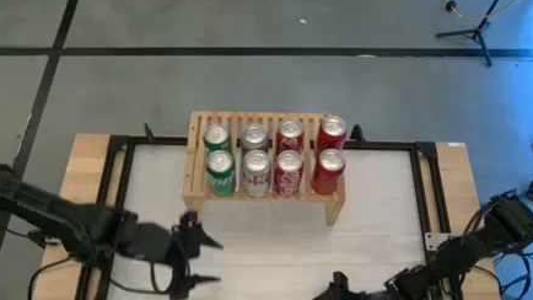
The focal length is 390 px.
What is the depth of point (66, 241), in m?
0.881
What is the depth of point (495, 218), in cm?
69.3
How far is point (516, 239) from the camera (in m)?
0.674
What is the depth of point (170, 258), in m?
0.733
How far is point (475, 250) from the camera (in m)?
0.689
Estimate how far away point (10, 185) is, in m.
0.680
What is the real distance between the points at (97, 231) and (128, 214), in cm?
5.9
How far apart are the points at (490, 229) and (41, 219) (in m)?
0.899
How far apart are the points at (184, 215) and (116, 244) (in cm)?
16.1
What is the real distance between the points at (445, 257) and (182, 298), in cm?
50.0
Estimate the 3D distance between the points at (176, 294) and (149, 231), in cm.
14.2
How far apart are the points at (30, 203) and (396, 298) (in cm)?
72.4
